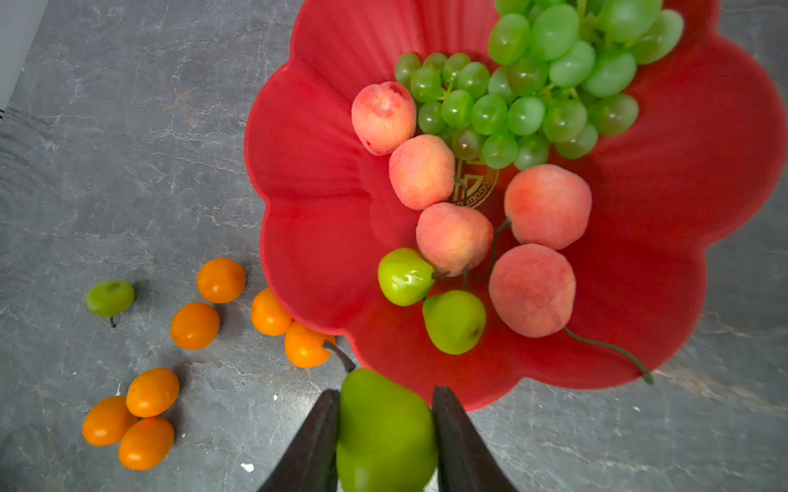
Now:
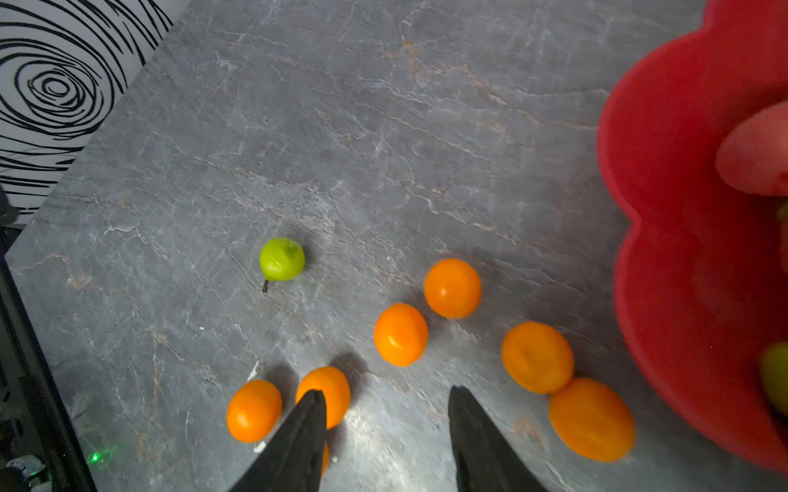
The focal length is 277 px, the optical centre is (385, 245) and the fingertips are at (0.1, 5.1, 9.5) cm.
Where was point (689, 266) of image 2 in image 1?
[364, 212]
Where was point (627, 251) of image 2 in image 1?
[264, 224]
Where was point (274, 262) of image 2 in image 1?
[95, 302]
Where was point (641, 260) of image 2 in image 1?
[274, 225]
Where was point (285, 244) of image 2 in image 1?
[106, 285]
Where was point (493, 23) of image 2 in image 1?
[233, 64]
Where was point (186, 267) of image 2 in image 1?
[53, 328]
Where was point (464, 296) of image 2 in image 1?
[230, 283]
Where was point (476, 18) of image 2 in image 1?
[221, 61]
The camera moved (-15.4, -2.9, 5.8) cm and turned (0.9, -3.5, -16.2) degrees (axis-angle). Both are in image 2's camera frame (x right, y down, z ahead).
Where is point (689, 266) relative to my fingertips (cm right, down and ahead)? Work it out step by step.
Match in image 1: (364, 212)
Lens distortion: small
Corrected for the turn = (364, 212) rotated by (-0.9, 3.5, 16.2) degrees = (390, 214)
Parallax in x = 390 - 689 = -299 px
Pixels from centre = 390 - 385 = 5 px
Depth = (focal length · move right - pixels from centre · move ahead) / parallax = (277 · (-15.4) - 5 · 5.8) / (-299) = (-4265.8 - 29) / (-299) = -4294.8 / (-299) = 14.4 cm
Right of the camera = (x - centre x) · depth / focal length = (689 - 385) · 14.4 / 277 = 15.8 cm
Down from the camera = (y - centre y) · depth / focal length = (266 - 245) · 14.4 / 277 = 1.1 cm
From the fingertips = (right, down, depth) - fingertips = (15.8, 1.1, 14.4) - (0.1, 5.1, 9.5) = (15.7, -4.0, 4.9) cm
Would closing now pinch that exact spot? no
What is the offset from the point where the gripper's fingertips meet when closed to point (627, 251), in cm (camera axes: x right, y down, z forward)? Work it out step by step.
Match in image 1: (264, 224)
Lens distortion: small
Corrected for the turn = (264, 224) rotated by (-0.9, 3.5, 16.2) degrees = (293, 199)
Parallax in x = 293 - 627 = -334 px
Pixels from centre = 293 - 385 = -92 px
Depth = (focal length · move right - pixels from centre · move ahead) / parallax = (277 · (-15.4) - (-92) · 5.8) / (-334) = (-4265.8 - (-533.6)) / (-334) = -3732.2 / (-334) = 11.2 cm
Right of the camera = (x - centre x) · depth / focal length = (627 - 385) · 11.2 / 277 = 9.8 cm
Down from the camera = (y - centre y) · depth / focal length = (251 - 245) · 11.2 / 277 = 0.2 cm
From the fingertips = (right, down, depth) - fingertips = (9.8, 0.2, 11.2) - (0.1, 5.1, 9.5) = (9.7, -4.9, 1.7) cm
Would closing now pinch that exact spot? no
